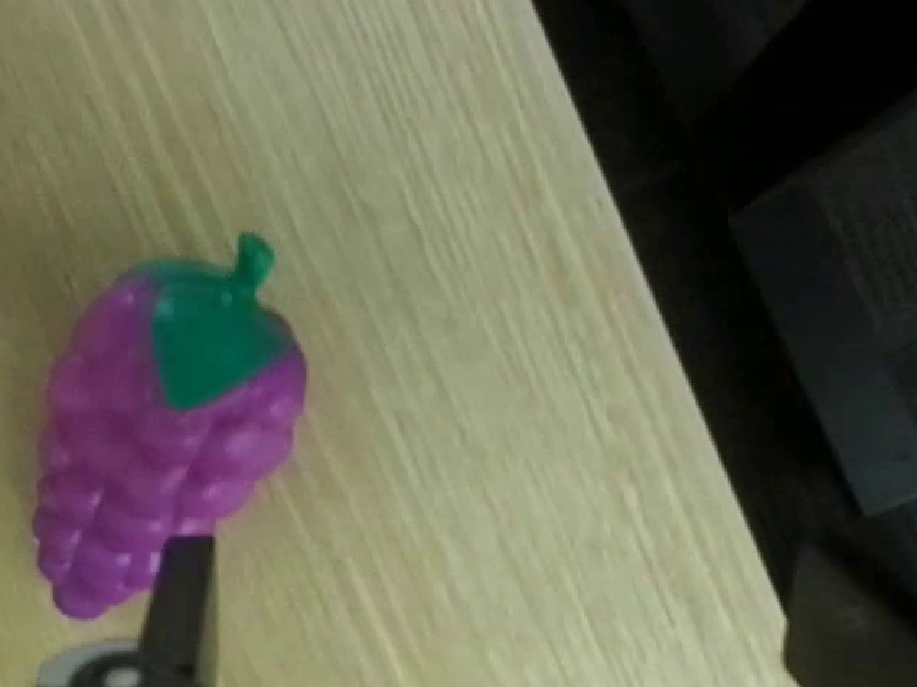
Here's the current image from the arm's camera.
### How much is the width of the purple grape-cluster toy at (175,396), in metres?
Best guess: 0.046 metres.

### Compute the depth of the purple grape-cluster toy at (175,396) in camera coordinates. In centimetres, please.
It's about 18.9 centimetres away.

